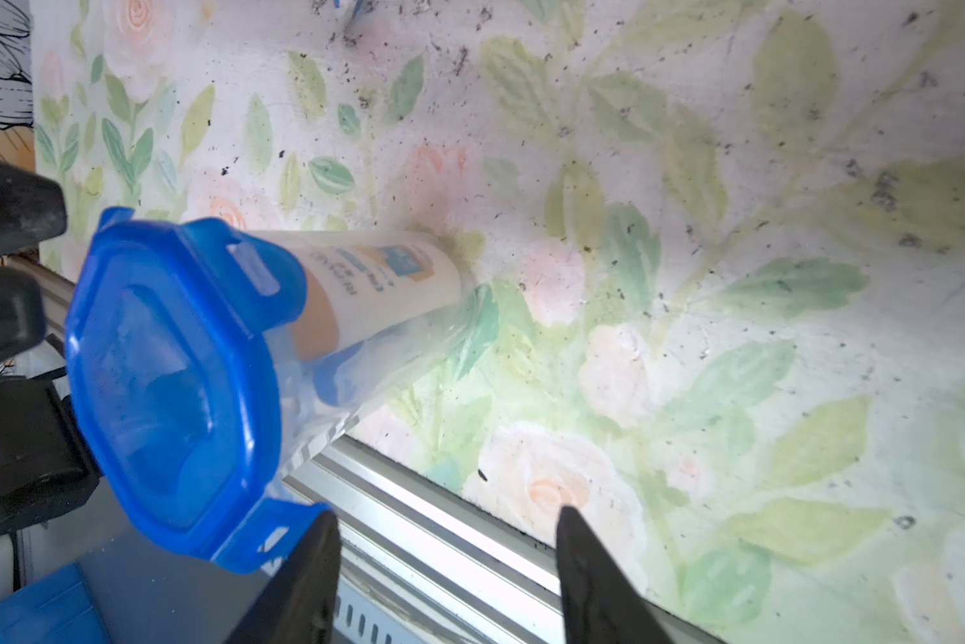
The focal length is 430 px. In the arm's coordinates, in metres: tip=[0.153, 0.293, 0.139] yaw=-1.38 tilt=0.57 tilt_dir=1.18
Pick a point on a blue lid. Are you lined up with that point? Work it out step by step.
Blue lid: at (183, 292)
Spot straight below the gripper: (578, 348)
Offset right in the picture ≈ -0.071 m
Offset up in the picture ≈ 0.043 m
Picture right, in the arm's axes = (cos(yaw), sin(yaw)) = (cos(-1.38), sin(-1.38)) = (0.190, -0.982)
Picture up, in the arm's axes = (-sin(yaw), cos(yaw)) = (0.982, 0.190)
Move = offset right * picture right + offset up * picture up = -0.071 * (0.190, -0.982) + 0.043 * (0.982, 0.190) = (0.029, 0.078) m
New position = tip + move = (0.153, 0.293) + (0.029, 0.078) = (0.182, 0.371) m
Length of the move = sqrt(0.029^2 + 0.078^2) = 0.083 m
Lined up (within 0.02 m)? 0.083 >= 0.02, so no
